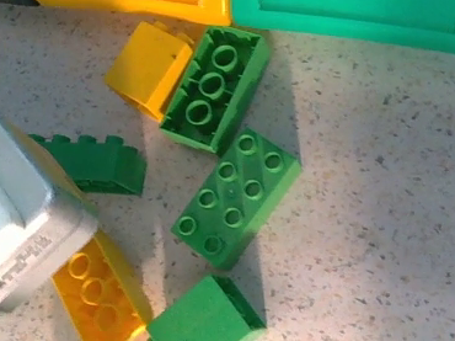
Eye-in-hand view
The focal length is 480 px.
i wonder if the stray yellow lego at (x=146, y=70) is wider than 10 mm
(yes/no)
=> Yes
